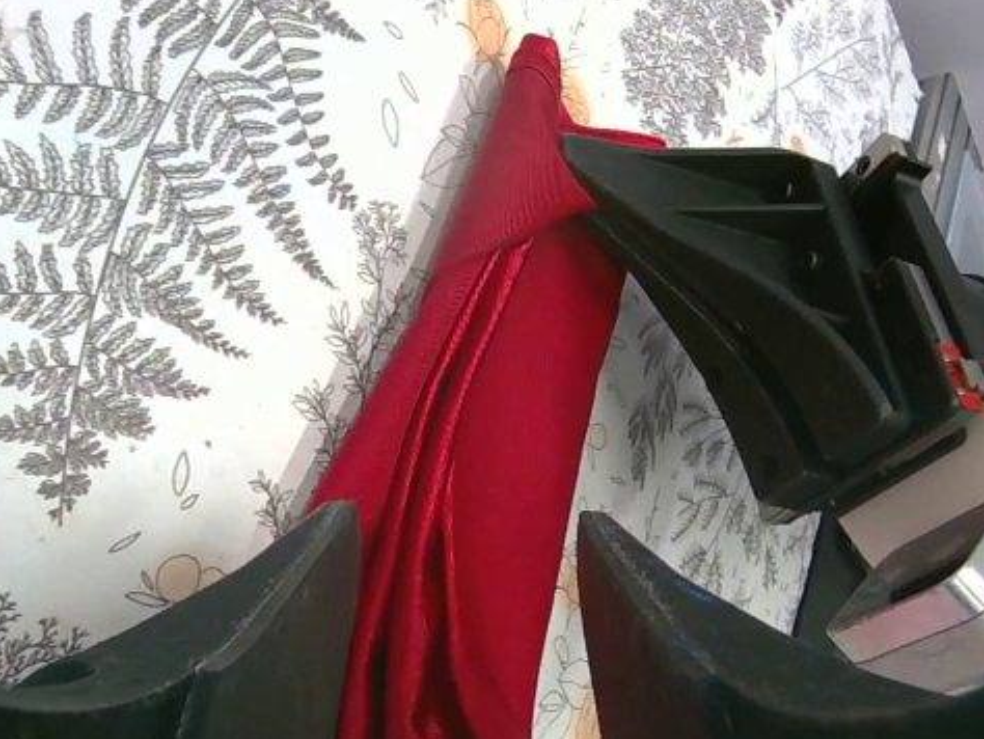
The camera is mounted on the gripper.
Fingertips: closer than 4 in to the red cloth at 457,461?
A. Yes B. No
A
